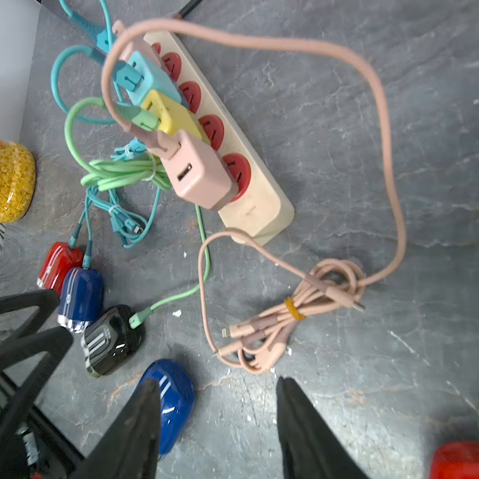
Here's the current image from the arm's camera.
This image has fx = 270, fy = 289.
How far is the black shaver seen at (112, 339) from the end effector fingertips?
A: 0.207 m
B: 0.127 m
A: 0.207 m
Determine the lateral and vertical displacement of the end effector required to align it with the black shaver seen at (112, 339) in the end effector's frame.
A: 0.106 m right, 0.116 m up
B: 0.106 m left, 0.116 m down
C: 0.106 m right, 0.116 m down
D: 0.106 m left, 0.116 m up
B: 0.106 m left, 0.116 m down
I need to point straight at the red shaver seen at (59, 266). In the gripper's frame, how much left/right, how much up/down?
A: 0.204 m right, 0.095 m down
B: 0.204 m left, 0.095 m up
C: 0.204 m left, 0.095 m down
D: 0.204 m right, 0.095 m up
C: 0.204 m left, 0.095 m down
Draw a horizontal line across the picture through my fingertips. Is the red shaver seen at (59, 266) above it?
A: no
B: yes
B: yes
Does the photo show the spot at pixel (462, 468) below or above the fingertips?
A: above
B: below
B: below
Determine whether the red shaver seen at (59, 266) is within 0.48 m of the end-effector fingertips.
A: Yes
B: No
A: Yes
